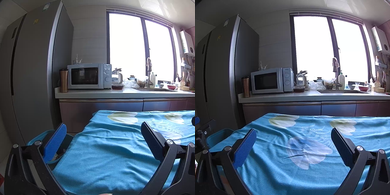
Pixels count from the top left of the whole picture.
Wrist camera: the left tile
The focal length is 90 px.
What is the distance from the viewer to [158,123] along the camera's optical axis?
352mm

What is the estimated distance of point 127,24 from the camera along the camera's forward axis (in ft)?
3.796

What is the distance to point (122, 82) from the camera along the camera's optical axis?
1202 millimetres

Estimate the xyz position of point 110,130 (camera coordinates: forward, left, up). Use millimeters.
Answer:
(338, -49, -127)

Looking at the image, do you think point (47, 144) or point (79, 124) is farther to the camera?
point (79, 124)

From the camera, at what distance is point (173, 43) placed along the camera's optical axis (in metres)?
1.149

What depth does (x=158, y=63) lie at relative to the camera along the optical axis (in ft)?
4.245

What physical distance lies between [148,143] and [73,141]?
260 mm

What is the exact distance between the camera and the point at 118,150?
223 mm

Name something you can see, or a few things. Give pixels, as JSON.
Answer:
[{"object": "blue plastic bin", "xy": [42, 136]}]

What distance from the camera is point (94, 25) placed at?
107.9 cm

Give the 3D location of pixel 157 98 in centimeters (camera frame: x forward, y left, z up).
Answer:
(71.6, -55.1, -0.7)

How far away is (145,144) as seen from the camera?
23.8cm

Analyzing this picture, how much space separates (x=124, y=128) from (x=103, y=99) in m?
0.405

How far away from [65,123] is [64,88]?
0.998ft

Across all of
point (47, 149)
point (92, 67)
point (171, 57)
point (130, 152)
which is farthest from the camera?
point (171, 57)

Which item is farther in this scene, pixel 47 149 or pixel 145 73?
pixel 145 73

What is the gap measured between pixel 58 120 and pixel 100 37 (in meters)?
1.201
